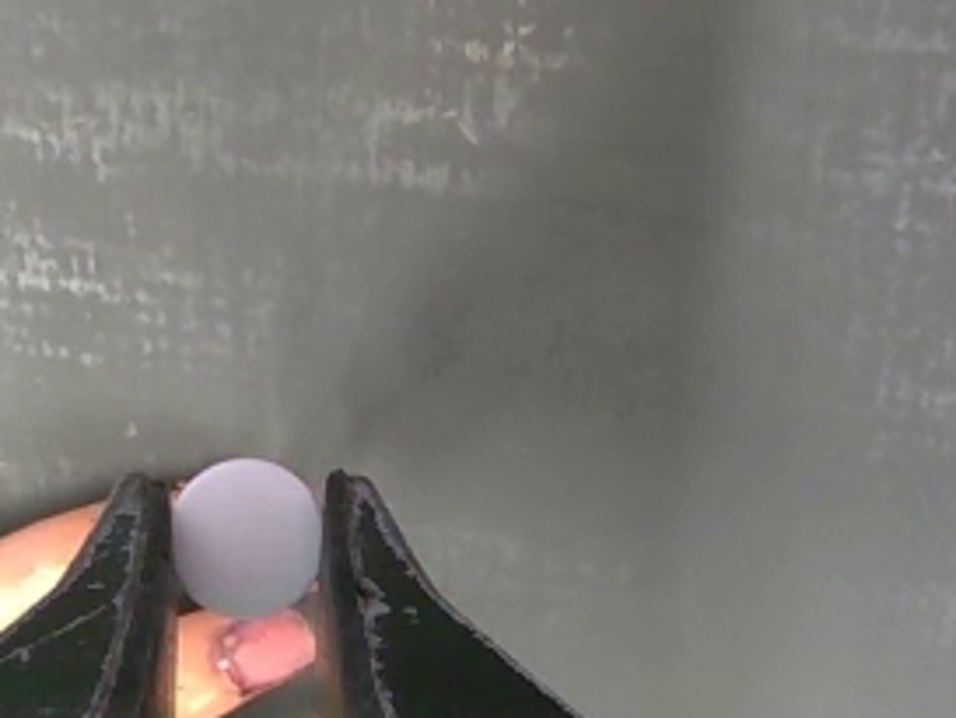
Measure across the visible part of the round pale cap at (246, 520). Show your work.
Actual span ≈ 1.6 cm
Opposite edges: (246, 460), (246, 618)
Apparent span = 618 - 460 = 158 px
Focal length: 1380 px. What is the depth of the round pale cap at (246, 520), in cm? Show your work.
Distance from the camera = focal length × actual span / apparent span = 1380 × 1.6 / 158 = 14.0 cm
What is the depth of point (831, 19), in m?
0.141
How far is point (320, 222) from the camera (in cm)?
16.7
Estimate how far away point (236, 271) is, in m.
0.174
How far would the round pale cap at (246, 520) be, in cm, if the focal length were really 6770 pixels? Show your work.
Distance from the camera = focal length × actual span / apparent span = 6770 × 1.6 / 158 = 68.6 cm
